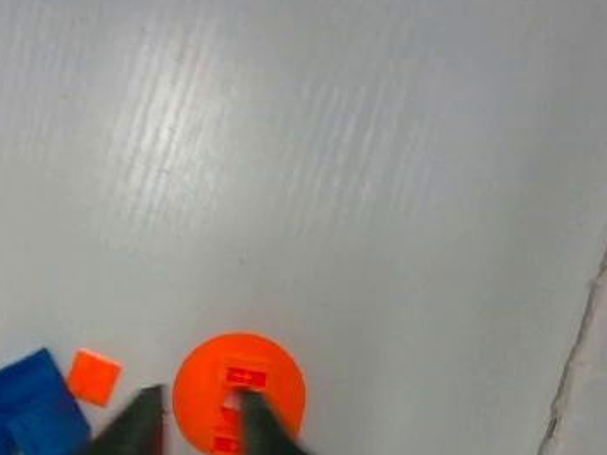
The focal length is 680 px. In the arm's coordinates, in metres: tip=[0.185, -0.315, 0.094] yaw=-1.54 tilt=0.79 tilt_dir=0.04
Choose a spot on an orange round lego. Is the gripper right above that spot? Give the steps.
Orange round lego: at (233, 362)
Going straight down, the gripper lands at: (212, 354)
Offset right in the picture: about 0.008 m
Offset up in the picture: about -0.002 m
Picture right, in the arm's axes = (cos(yaw), sin(yaw)) = (cos(-1.54), sin(-1.54)) = (0.031, -1.000)
Picture up, in the arm's axes = (-sin(yaw), cos(yaw)) = (1.000, 0.031)
Move = offset right * picture right + offset up * picture up = 0.008 * (0.031, -1.000) + (-0.002) * (1.000, 0.031) = (-0.002, -0.008) m
Target = tip + move = (0.185, -0.315) + (-0.002, -0.008) = (0.183, -0.323) m
Distance to move = sqrt((-0.002)^2 + (-0.008)^2) = 0.008 m
Lined up (within 0.02 m)? 0.008 < 0.02, so yes
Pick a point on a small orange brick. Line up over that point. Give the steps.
Small orange brick: at (92, 380)
Going straight down, the gripper lands at: (212, 354)
Offset right in the picture: about -0.042 m
Offset up in the picture: about -0.009 m
Picture right, in the arm's axes = (cos(yaw), sin(yaw)) = (cos(-1.54), sin(-1.54)) = (0.031, -1.000)
Picture up, in the arm's axes = (-sin(yaw), cos(yaw)) = (1.000, 0.031)
Move = offset right * picture right + offset up * picture up = -0.042 * (0.031, -1.000) + (-0.009) * (1.000, 0.031) = (-0.010, 0.042) m
Target = tip + move = (0.185, -0.315) + (-0.010, 0.042) = (0.175, -0.273) m
Distance to move = sqrt((-0.010)^2 + 0.042^2) = 0.043 m
Lined up to begin with (within 0.02 m)? 0.043 >= 0.02, so no
